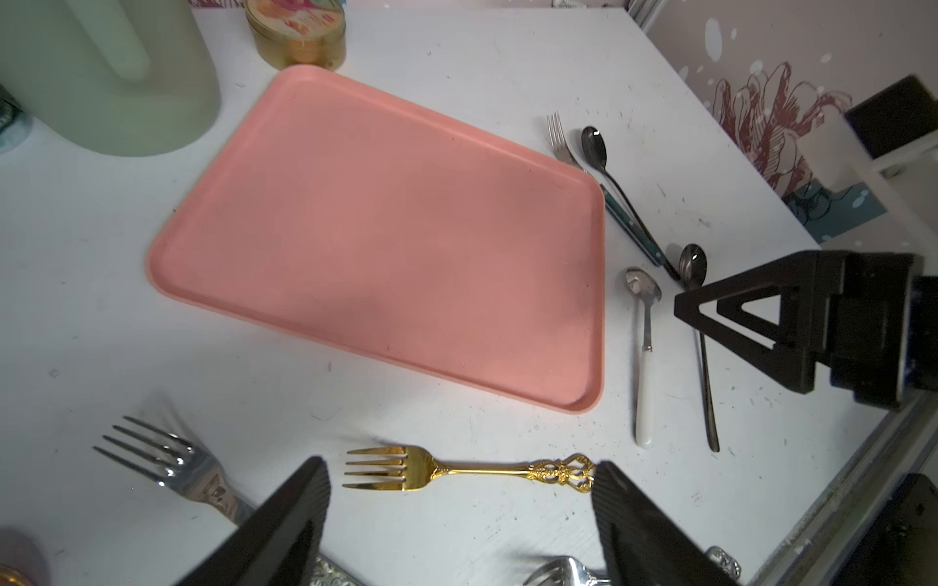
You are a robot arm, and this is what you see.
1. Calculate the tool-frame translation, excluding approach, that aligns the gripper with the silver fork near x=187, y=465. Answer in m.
left 0.177 m, down 0.102 m
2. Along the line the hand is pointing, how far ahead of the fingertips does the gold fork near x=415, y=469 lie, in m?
0.096 m
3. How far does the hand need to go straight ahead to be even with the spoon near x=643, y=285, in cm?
26.7 cm
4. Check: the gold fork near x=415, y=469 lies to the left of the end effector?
yes
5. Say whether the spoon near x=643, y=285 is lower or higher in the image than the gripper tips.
higher
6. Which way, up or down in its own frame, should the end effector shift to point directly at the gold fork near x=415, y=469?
down
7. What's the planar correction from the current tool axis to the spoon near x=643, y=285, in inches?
right 7.9 in, down 3.1 in
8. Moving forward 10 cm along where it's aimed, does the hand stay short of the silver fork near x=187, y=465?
no
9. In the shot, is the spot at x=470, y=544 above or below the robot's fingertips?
below
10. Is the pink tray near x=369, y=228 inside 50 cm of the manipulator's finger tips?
yes
